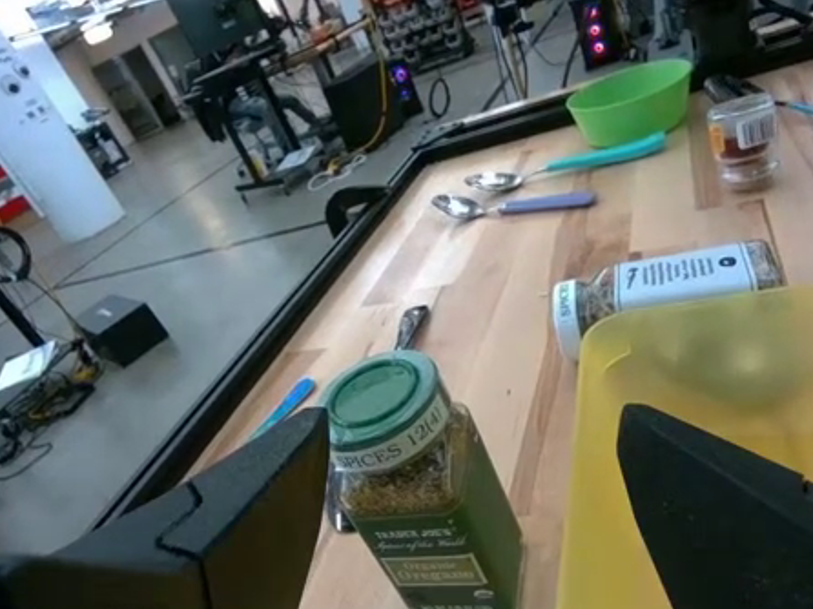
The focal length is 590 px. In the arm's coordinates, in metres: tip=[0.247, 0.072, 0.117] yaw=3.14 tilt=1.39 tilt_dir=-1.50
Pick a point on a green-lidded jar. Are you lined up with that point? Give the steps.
Green-lidded jar: at (421, 493)
Where the gripper would land if lowered vertically: below the picture
Error right in the picture ~ -0.036 m
Error up in the picture ~ 0.053 m
Picture right, in the arm's axes = (cos(yaw), sin(yaw)) = (cos(3.14), sin(3.14)) = (-1.000, 0.002)
Picture up, in the arm's axes = (-sin(yaw), cos(yaw)) = (-0.002, -1.000)
Move = error right * picture right + error up * picture up = -0.036 * (-1.000, 0.002) + 0.053 * (-0.002, -1.000) = (0.036, -0.053) m
New position = tip + move = (0.247, 0.072) + (0.036, -0.053) = (0.283, 0.019) m
Length of the move = sqrt(0.036**2 + (-0.053)**2) = 0.064 m
Lined up (within 0.02 m)? 0.064 >= 0.02, so no
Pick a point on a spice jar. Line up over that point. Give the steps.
Spice jar: at (726, 268)
Where the gripper would land if lowered vertically: below the picture
Error right in the picture ~ 0.110 m
Error up in the picture ~ 0.173 m
Picture right, in the arm's axes = (cos(yaw), sin(yaw)) = (cos(3.14), sin(3.14)) = (-1.000, 0.002)
Picture up, in the arm's axes = (-sin(yaw), cos(yaw)) = (-0.002, -1.000)
Move = error right * picture right + error up * picture up = 0.110 * (-1.000, 0.002) + 0.173 * (-0.002, -1.000) = (-0.110, -0.173) m
New position = tip + move = (0.247, 0.072) + (-0.110, -0.173) = (0.137, -0.101) m
Length of the move = sqrt((-0.110)**2 + (-0.173)**2) = 0.205 m
Lined up to begin with (within 0.02 m)? 0.205 >= 0.02, so no
